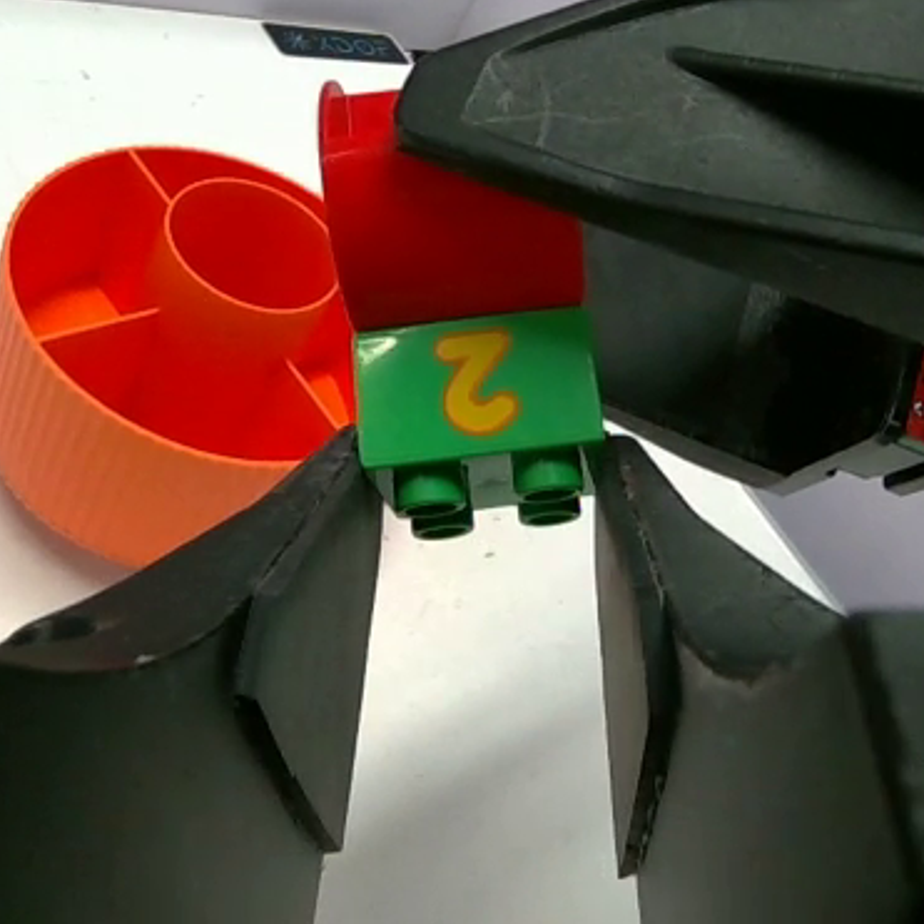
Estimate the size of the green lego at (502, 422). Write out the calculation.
Actual size ≈ 3.1 cm
Edge pixels: (358, 439), (601, 411)
Apparent size = √((601 - 358)² + (439 - 411)²) = 245 px
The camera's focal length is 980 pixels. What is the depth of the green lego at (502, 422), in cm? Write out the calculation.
Distance from the camera = focal length × actual size / apparent size = 980 × 3.1 / 245 = 12.4 cm
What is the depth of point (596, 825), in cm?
39.0
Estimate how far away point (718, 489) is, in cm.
57.2
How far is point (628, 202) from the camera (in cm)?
11.2
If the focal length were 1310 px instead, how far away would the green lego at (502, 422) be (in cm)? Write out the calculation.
Distance from the camera = focal length × actual size / apparent size = 1310 × 3.1 / 245 = 16.6 cm
